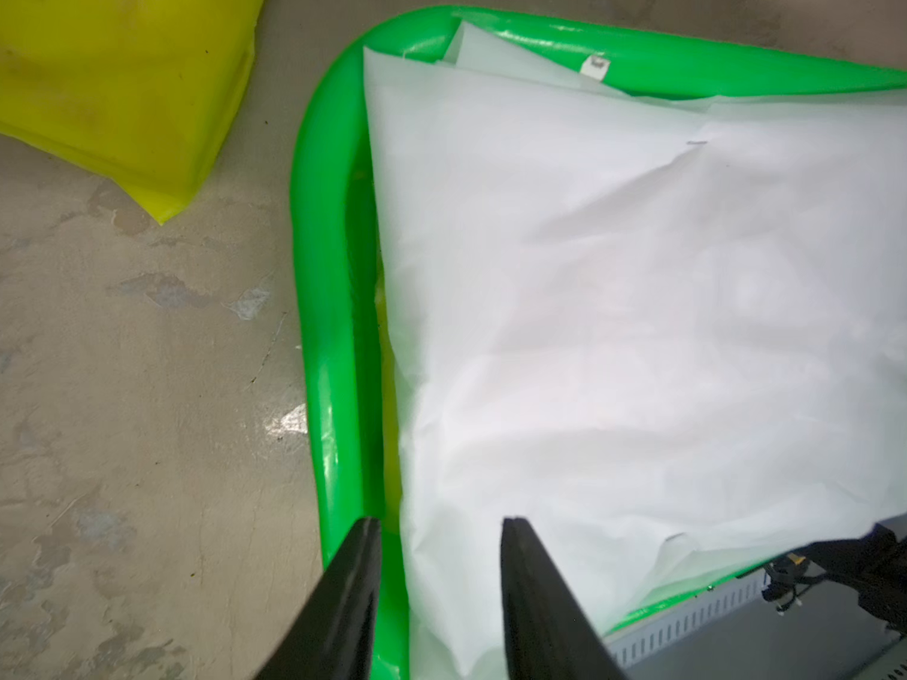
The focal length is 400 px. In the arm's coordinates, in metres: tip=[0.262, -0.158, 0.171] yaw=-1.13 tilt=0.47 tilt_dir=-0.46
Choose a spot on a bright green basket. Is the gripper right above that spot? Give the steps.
Bright green basket: at (676, 67)
Where the gripper would land: (353, 356)
Error right in the picture ≈ 0.108 m
Error up in the picture ≈ 0.124 m
Picture right, in the arm's axes = (cos(yaw), sin(yaw)) = (cos(-1.13), sin(-1.13)) = (0.427, -0.904)
Picture up, in the arm's axes = (-sin(yaw), cos(yaw)) = (0.904, 0.427)
Move = error right * picture right + error up * picture up = 0.108 * (0.427, -0.904) + 0.124 * (0.904, 0.427) = (0.158, -0.045) m
Goal = tip + move = (0.262, -0.158) + (0.158, -0.045) = (0.420, -0.203) m
Length of the move = sqrt(0.158^2 + (-0.045)^2) = 0.164 m
Lined up (within 0.02 m)? 0.164 >= 0.02, so no
